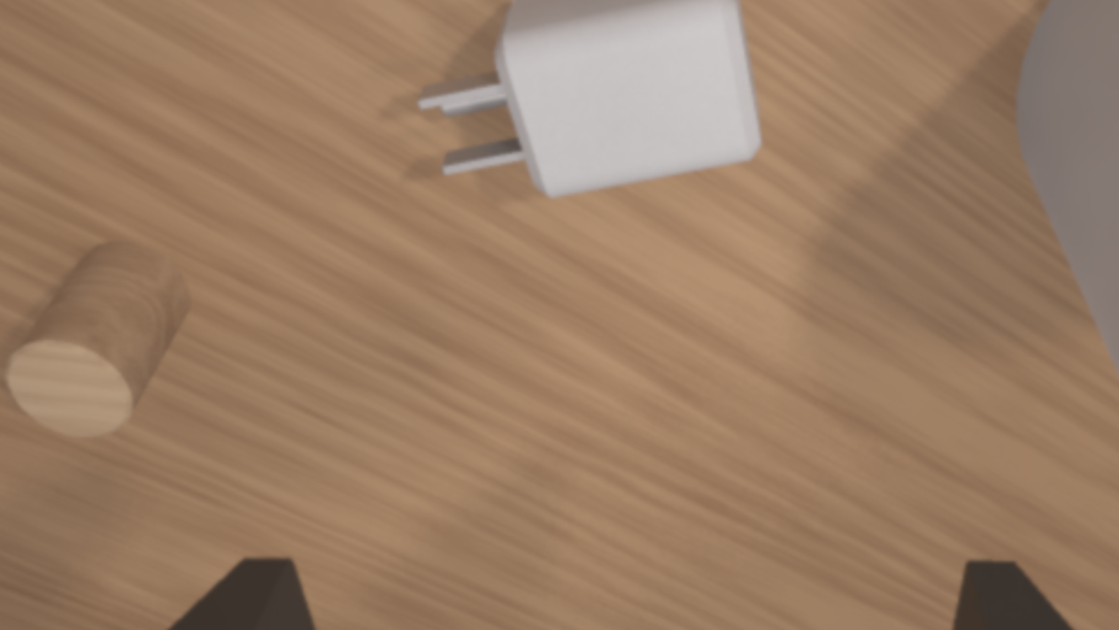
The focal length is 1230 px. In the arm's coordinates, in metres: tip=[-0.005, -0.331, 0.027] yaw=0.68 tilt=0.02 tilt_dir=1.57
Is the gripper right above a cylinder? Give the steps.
Cylinder: at (99, 341)
Going straight down, the gripper lands at: (652, 160)
Error right in the image: about -0.103 m
Error up in the image: about -0.019 m
Image right, in the arm's axes = (cos(yaw), sin(yaw)) = (cos(0.68), sin(0.68)) = (0.778, 0.629)
Image up, in the arm's axes = (-sin(yaw), cos(yaw)) = (-0.629, 0.778)
Move = error right * image right + error up * image up = -0.103 * (0.778, 0.629) + (-0.019) * (-0.629, 0.778) = (-0.068, -0.080) m
Goal = tip + move = (-0.005, -0.331) + (-0.068, -0.080) = (-0.073, -0.411) m
Distance to move = sqrt((-0.068)^2 + (-0.080)^2) = 0.105 m
Lined up (within 0.02 m)? 0.105 >= 0.02, so no
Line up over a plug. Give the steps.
Plug: at (616, 81)
Going straight down, the gripper lands at: (652, 160)
Error right in the image: about -0.004 m
Error up in the image: about 0.028 m
Image right, in the arm's axes = (cos(yaw), sin(yaw)) = (cos(0.68), sin(0.68)) = (0.778, 0.629)
Image up, in the arm's axes = (-sin(yaw), cos(yaw)) = (-0.629, 0.778)
Move = error right * image right + error up * image up = -0.004 * (0.778, 0.629) + 0.028 * (-0.629, 0.778) = (-0.021, 0.019) m
Goal = tip + move = (-0.005, -0.331) + (-0.021, 0.019) = (-0.026, -0.312) m
Distance to move = sqrt((-0.021)^2 + 0.019^2) = 0.028 m
Already lined up (within 0.02 m)? 0.028 >= 0.02, so no
